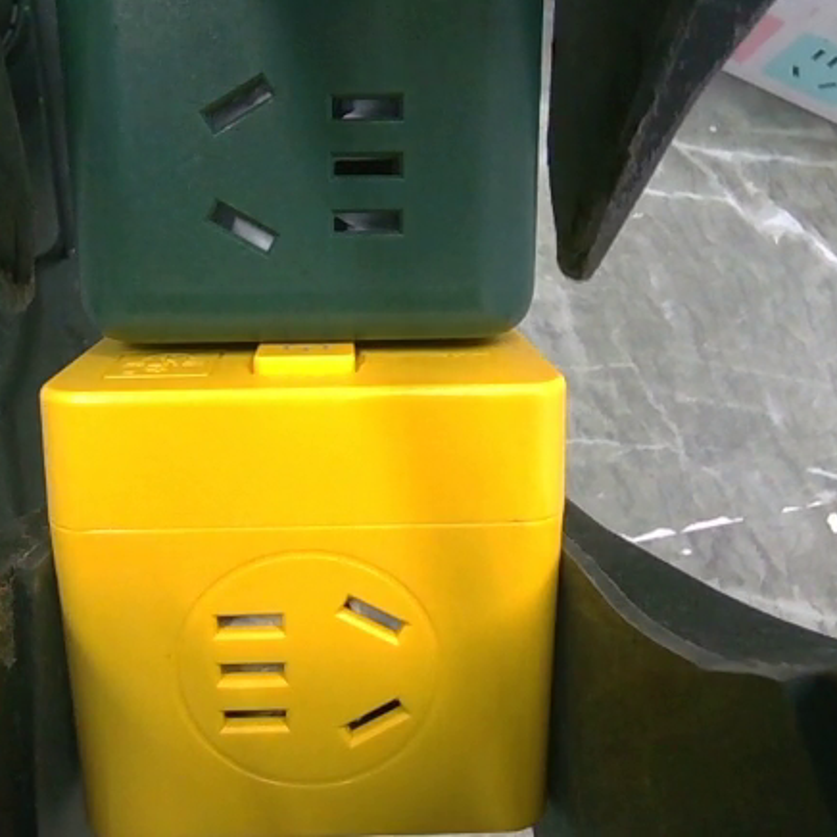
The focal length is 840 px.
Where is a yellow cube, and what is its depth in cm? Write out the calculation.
Location: (308, 490)
Edges: (61, 591), (555, 582)
Apparent size = sqrt((555 - 61)^2 + (591 - 582)^2) = 494 px
Real size: about 5.7 cm
Depth = focal length * real size / apparent size = 840 * 5.7 / 494 = 9.7 cm
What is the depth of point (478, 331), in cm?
10.1
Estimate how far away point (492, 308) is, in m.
0.100
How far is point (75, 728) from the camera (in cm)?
10.2
